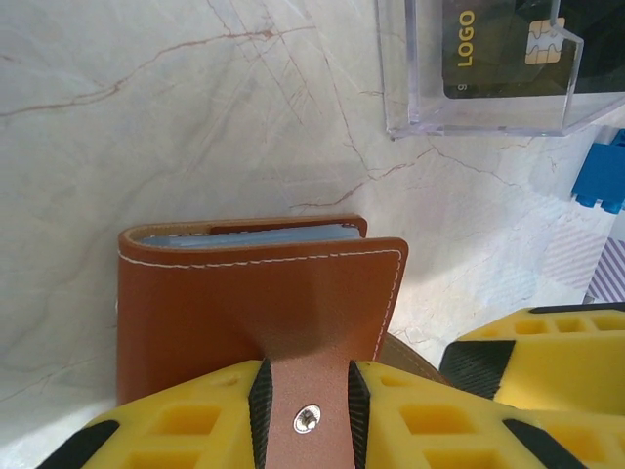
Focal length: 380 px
Compute the distance along the gripper's forward axis from the finger tips to the leather cover at (307,307).
9 millimeters.
how much do we translate the arm in the plane normal to the approach direction to target the leather cover at (307,307)
Left by 1 millimeter / up by 15 millimeters.
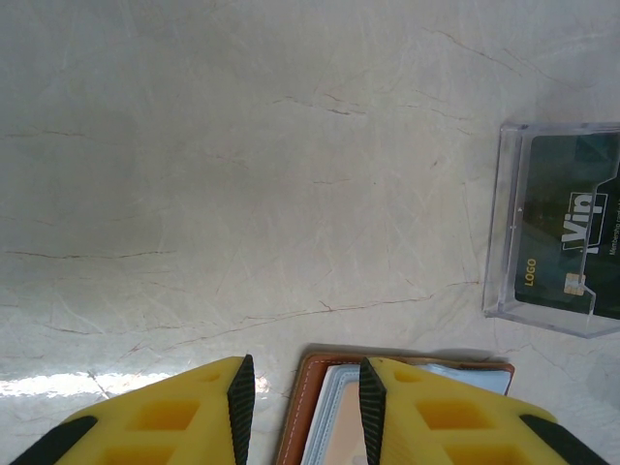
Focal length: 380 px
Compute the distance along the gripper's forward axis from the finger tips to the black VIP card at (569,165).
[A] 76 millimeters [B] 110 millimeters
B
how much do we translate the arm in the plane normal to the approach direction to target the black VIP card at (569,165)
[A] right by 128 millimeters / up by 22 millimeters [B] left by 128 millimeters / down by 22 millimeters [C] left by 128 millimeters / up by 22 millimeters [D] right by 128 millimeters / down by 22 millimeters
A
